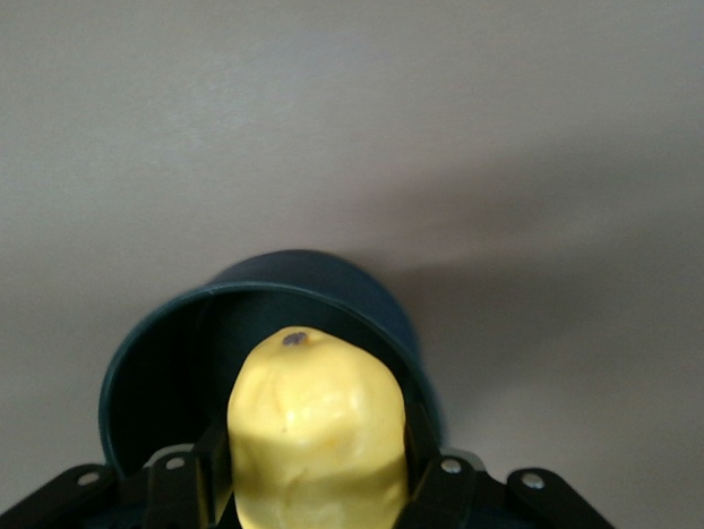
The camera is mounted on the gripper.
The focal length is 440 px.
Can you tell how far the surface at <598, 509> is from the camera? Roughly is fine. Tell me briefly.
30 cm or so.
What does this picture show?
It shows a black gripper holding a yellow, fruit-like object in front of the opening of a dark round container on a plain grey surface.
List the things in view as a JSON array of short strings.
["yellow fruit-like object", "dark blue-green round container", "black gripper fingers", "plain grey surface"]
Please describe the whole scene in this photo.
A black gripper holds a smooth yellow object, which looks like a fruit or vegetable with a dark spot at its tip. Behind it is a dark blue-green round container, open toward the camera. The background is a plain greyish surface with soft shadows on the right.
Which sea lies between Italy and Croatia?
The Adriatic Sea
